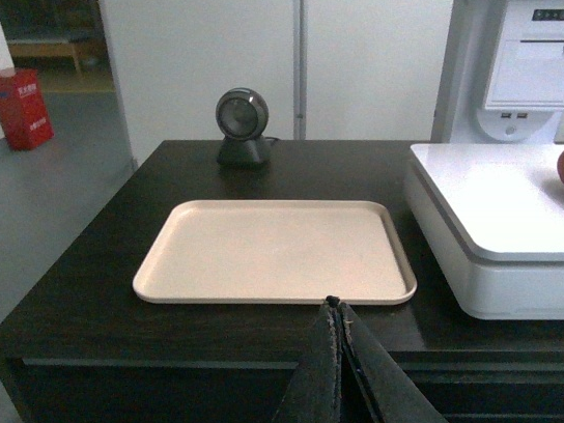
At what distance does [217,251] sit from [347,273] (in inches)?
6.40

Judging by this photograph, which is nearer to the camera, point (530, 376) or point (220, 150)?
point (530, 376)

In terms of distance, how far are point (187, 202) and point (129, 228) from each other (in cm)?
8.7

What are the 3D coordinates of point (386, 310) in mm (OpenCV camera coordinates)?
(104, 99, 410)

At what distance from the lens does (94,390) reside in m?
0.402

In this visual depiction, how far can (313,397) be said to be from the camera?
6.6 cm

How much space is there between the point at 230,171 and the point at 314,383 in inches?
26.70

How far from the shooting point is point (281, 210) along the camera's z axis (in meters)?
0.601

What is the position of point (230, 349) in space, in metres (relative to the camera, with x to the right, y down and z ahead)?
(-0.047, 0.126, 0.376)

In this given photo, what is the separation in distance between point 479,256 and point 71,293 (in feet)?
1.356

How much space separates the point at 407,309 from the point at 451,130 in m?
0.366

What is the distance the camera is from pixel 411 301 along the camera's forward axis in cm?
42.1

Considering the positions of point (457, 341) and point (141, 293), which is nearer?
point (457, 341)

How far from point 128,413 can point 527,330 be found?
0.395 metres

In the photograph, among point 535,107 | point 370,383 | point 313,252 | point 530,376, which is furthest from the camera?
point 535,107

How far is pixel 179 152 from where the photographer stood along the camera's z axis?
32.45 inches

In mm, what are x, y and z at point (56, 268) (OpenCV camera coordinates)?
(-263, 66, 492)

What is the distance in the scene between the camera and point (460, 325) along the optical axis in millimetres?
388

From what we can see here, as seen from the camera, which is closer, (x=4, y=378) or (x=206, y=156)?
(x=4, y=378)

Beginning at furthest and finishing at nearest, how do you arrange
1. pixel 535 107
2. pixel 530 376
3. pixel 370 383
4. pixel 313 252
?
pixel 535 107, pixel 313 252, pixel 530 376, pixel 370 383

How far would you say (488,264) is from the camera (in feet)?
1.170

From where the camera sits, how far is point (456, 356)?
36.2 cm

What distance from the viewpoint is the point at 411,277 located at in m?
0.436
